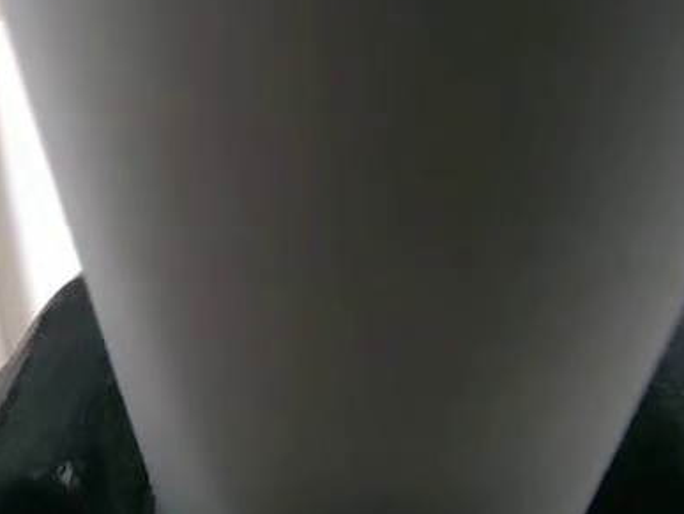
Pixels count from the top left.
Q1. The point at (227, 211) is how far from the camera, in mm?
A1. Around 50 millimeters.

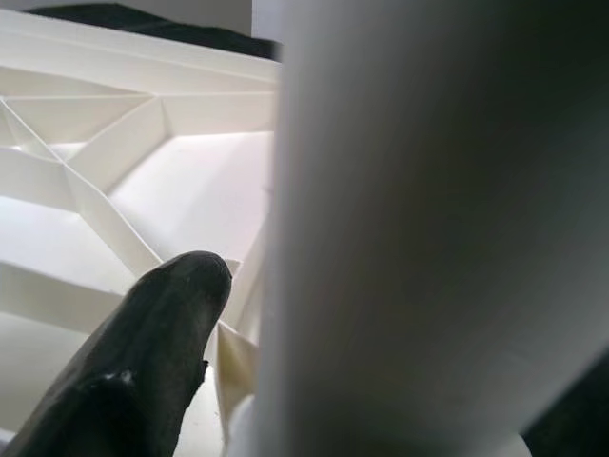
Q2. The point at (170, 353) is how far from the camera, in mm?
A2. Around 61 millimeters.

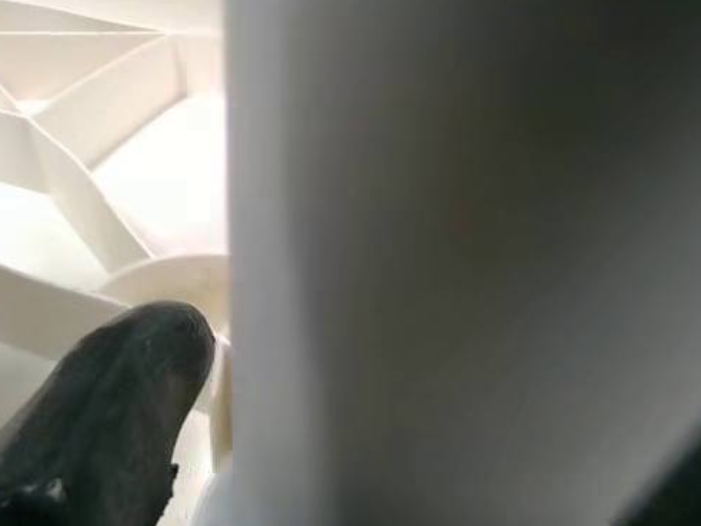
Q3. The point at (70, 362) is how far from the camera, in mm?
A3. Around 77 millimeters.

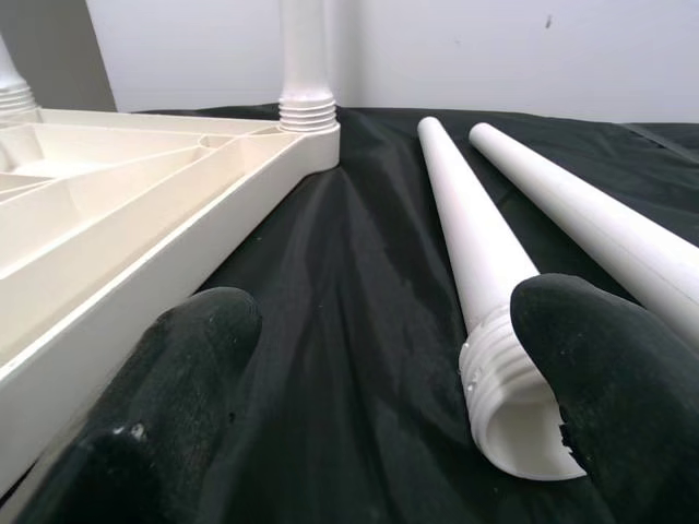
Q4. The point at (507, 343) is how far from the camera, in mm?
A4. Around 116 millimeters.

